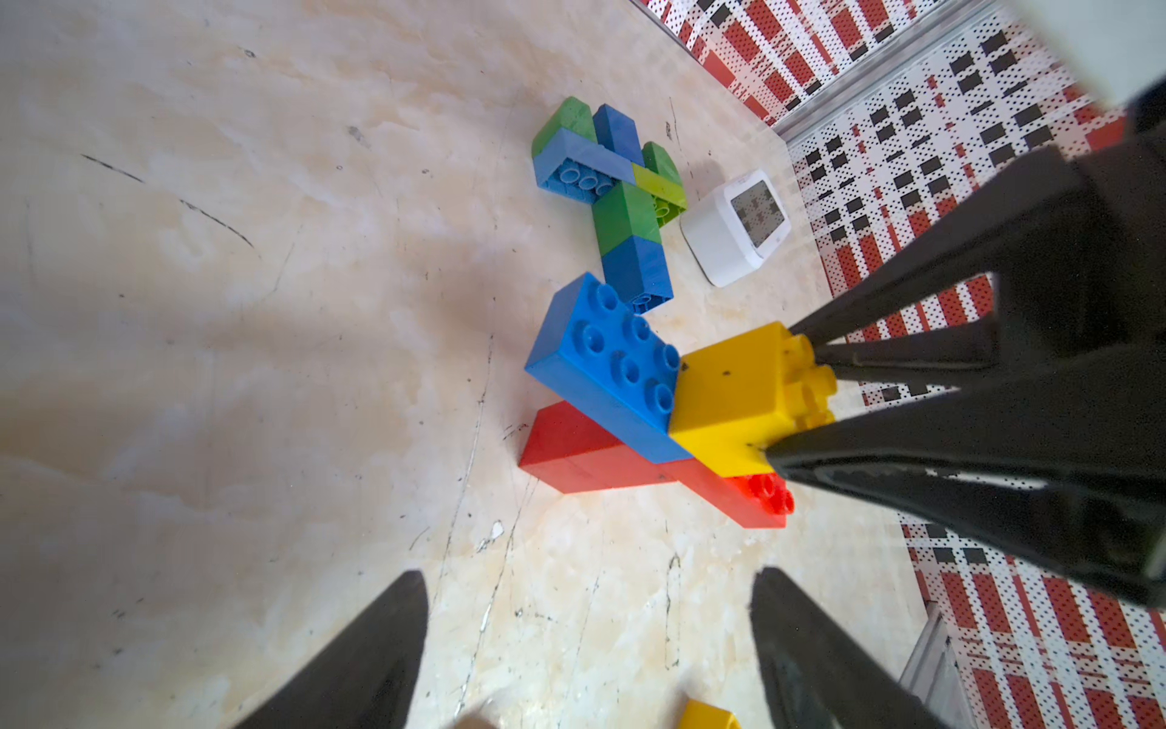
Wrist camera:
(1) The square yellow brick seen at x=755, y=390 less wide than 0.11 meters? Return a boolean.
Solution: True
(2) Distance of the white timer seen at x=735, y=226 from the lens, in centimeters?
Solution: 35.0 centimeters
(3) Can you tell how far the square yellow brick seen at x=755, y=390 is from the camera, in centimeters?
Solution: 11.9 centimeters
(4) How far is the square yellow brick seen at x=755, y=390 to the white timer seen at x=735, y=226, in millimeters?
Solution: 269 millimeters
